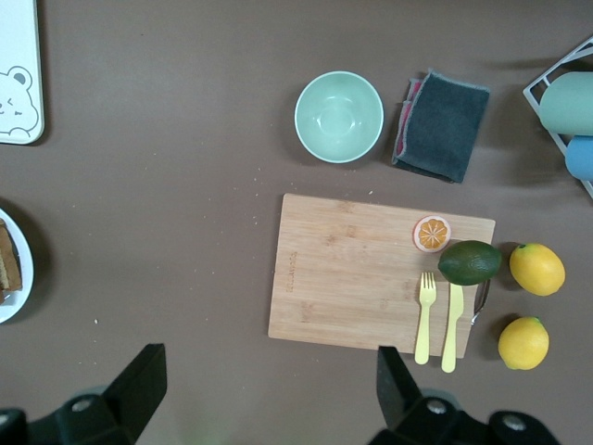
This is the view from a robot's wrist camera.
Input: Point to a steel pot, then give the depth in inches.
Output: I'd need a view that shows the steel pot, and this one doesn't.
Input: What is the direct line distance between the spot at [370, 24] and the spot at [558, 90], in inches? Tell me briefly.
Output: 10.4 inches or so.
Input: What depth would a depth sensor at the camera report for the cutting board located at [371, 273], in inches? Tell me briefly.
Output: It's roughly 22.3 inches from the lens.
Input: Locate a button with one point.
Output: This image doesn't seem to have a button in it.
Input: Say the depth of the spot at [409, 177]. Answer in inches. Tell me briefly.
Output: Approximately 21.7 inches.
